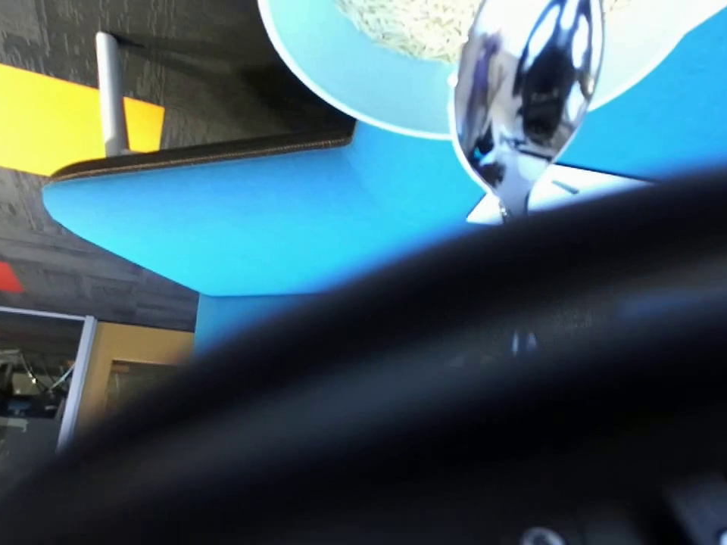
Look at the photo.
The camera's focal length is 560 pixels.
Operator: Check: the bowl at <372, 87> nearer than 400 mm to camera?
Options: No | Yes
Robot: Yes
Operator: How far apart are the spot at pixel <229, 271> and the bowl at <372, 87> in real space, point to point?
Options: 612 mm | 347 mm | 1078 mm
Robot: 1078 mm
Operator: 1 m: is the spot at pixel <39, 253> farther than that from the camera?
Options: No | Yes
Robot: Yes
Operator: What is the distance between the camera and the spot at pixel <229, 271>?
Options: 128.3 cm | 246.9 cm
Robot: 128.3 cm
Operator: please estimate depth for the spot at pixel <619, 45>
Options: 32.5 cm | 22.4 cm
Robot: 22.4 cm
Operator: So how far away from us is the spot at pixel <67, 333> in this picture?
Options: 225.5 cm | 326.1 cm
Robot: 326.1 cm
